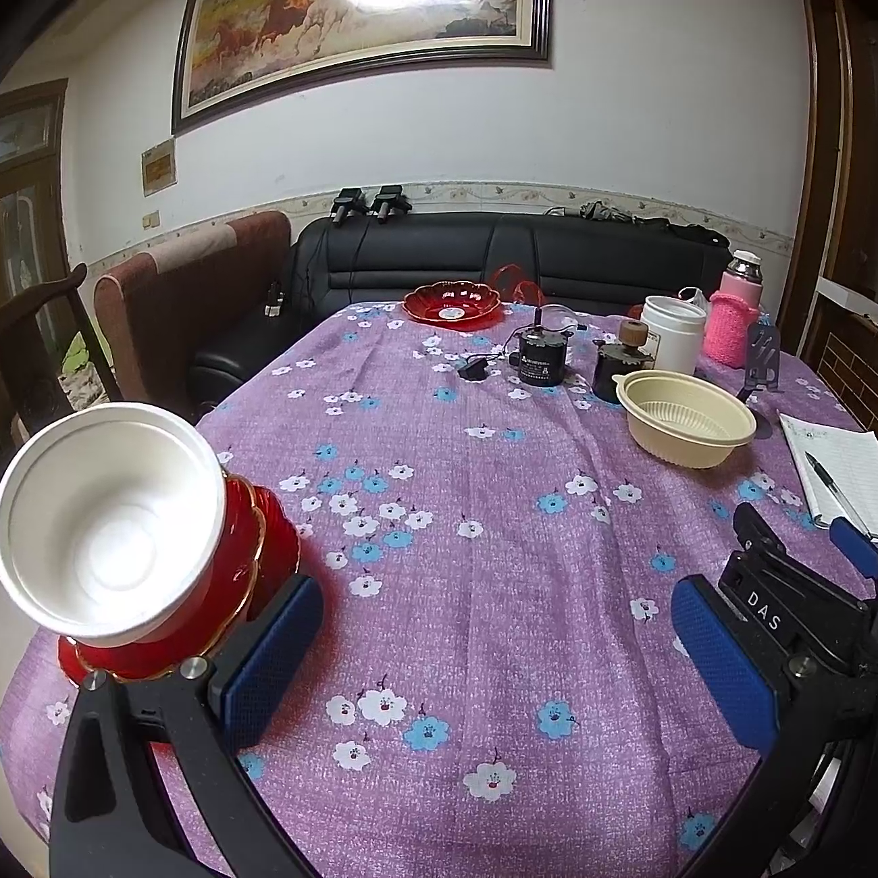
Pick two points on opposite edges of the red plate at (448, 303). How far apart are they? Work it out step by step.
Physical size ≈ 16.5 cm
Opposite edges: (403, 304), (500, 304)
Size in the image = 500 - 403 = 97 px
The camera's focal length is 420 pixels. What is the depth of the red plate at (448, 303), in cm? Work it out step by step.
Depth = focal length * physical size / size in the image = 420 * 16.5 / 97 = 71.4 cm
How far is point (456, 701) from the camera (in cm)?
20.2
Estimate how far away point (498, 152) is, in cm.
135.1
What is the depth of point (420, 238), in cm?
136.9
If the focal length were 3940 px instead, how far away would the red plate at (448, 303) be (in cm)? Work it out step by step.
Depth = focal length * physical size / size in the image = 3940 * 16.5 / 97 = 670.2 cm
